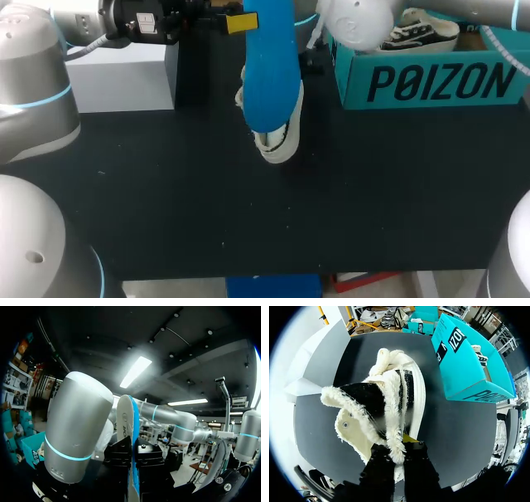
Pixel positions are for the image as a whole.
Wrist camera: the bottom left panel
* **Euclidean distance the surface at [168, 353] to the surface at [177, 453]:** 2.52 m
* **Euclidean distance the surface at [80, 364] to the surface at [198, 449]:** 6.70 m
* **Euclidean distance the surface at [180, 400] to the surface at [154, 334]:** 3.57 m
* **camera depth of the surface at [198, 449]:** 2.74 m
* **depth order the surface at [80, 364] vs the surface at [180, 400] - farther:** The surface at [180, 400]
